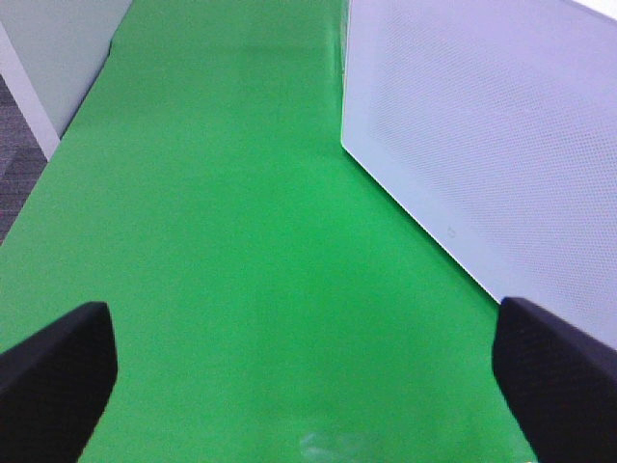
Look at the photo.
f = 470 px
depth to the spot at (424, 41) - 35.6 cm
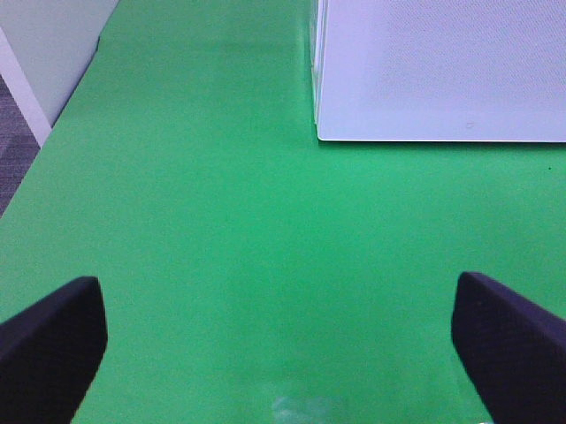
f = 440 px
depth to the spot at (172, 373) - 34.8 cm
